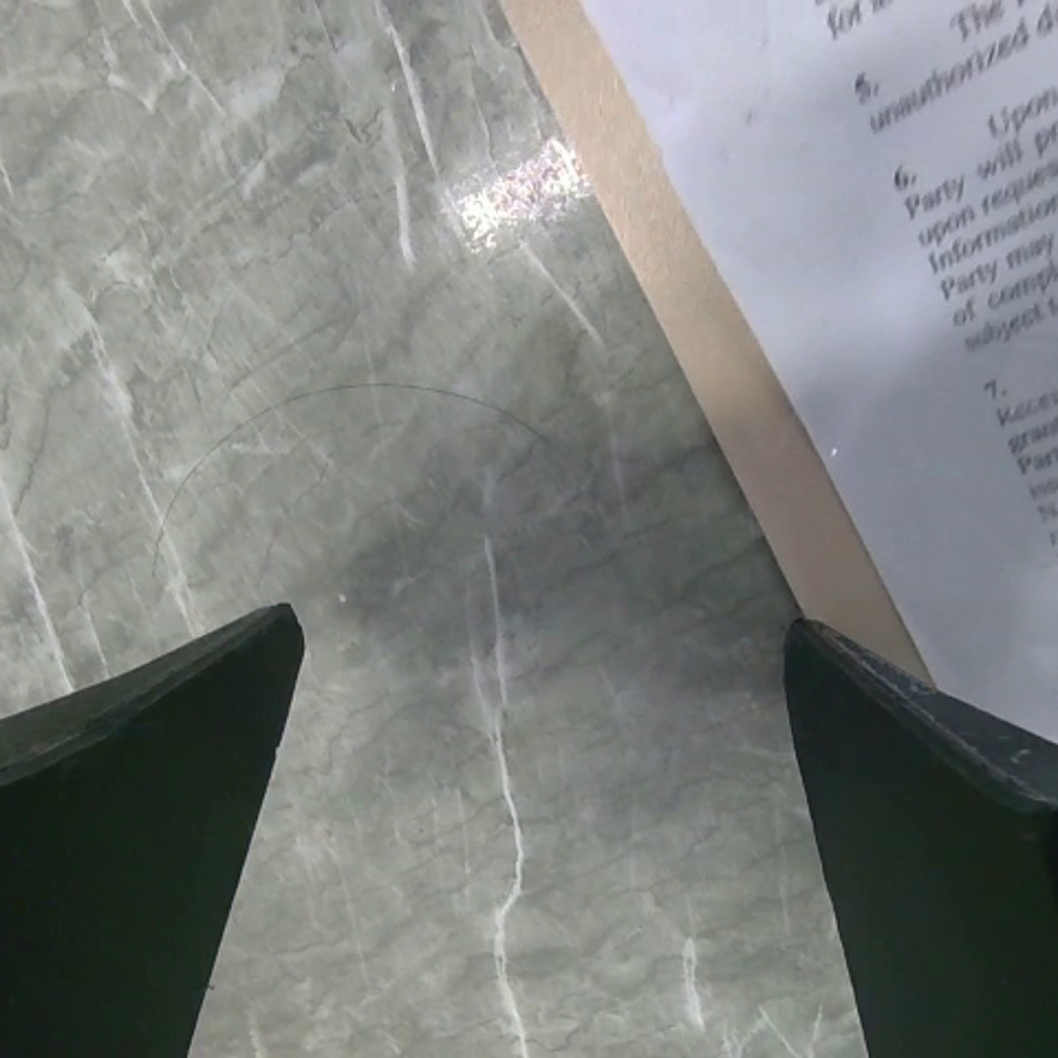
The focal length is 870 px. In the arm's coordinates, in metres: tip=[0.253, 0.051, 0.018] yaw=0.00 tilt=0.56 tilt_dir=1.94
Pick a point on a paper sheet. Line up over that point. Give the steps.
Paper sheet: at (988, 225)
Going straight down, the gripper lands at: (555, 606)
Error right in the picture ≈ 0.063 m
Error up in the picture ≈ 0.068 m
Picture right, in the arm's axes = (cos(yaw), sin(yaw)) = (cos(0.00), sin(0.00)) = (1.000, 0.000)
Picture up, in the arm's axes = (-sin(yaw), cos(yaw)) = (0.000, 1.000)
Move = error right × picture right + error up × picture up = 0.063 × (1.000, 0.000) + 0.068 × (0.000, 1.000) = (0.063, 0.068) m
Goal = tip + move = (0.253, 0.051) + (0.063, 0.068) = (0.316, 0.119) m
Length of the move = √(0.063² + 0.068²) = 0.093 m
Lined up already (within 0.02 m)? 0.093 ≥ 0.02, so no
